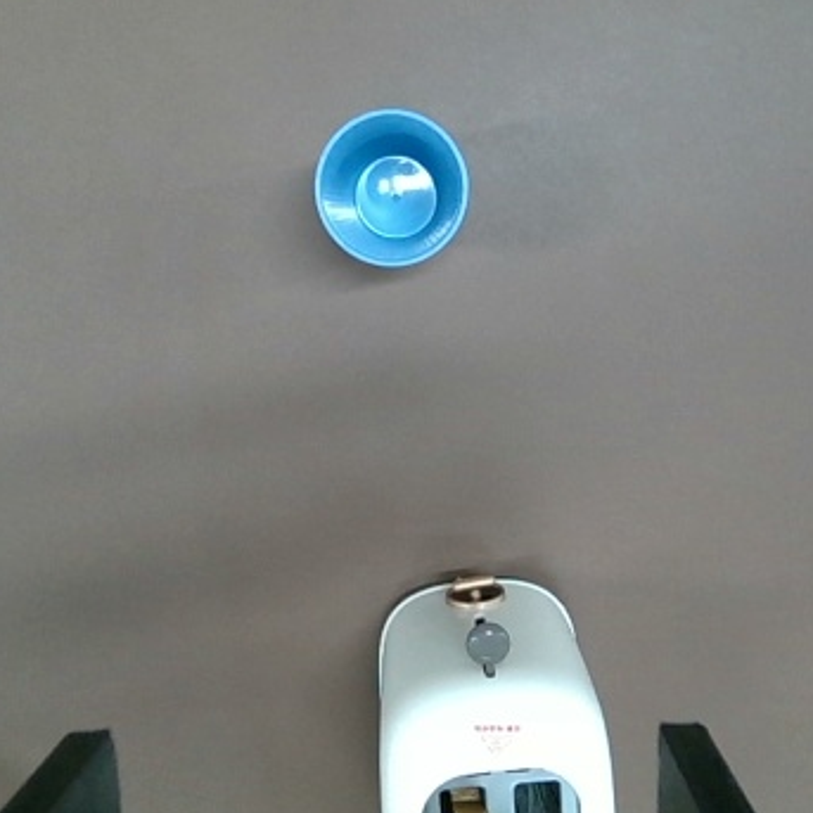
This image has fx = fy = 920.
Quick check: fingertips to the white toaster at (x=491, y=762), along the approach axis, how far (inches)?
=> The white toaster at (x=491, y=762) lies ahead of the gripper tips, along the gripper axis, by 12.1 in.
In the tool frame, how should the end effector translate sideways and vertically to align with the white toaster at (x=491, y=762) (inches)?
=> The sideways and vertical offset from the gripper's axis to the white toaster at (x=491, y=762) is 1.4 in to the right and 6.5 in down.
